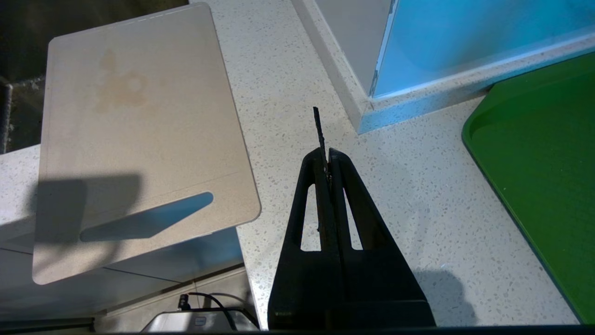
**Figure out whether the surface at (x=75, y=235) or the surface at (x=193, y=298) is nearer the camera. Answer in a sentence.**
The nearer to the camera, of the surface at (x=193, y=298) and the surface at (x=75, y=235), is the surface at (x=75, y=235).

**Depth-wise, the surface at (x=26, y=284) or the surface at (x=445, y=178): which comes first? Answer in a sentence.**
Of the surface at (x=26, y=284) and the surface at (x=445, y=178), the shallower in depth is the surface at (x=445, y=178).

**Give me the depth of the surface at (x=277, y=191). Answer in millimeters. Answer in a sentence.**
The camera is separated from the surface at (x=277, y=191) by 346 millimeters.

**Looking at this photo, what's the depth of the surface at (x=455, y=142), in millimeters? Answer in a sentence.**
From where the picture was taken, the surface at (x=455, y=142) is about 365 millimeters away.

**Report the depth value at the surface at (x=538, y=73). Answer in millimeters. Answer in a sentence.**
In camera coordinates, the surface at (x=538, y=73) has a depth of 373 millimeters.

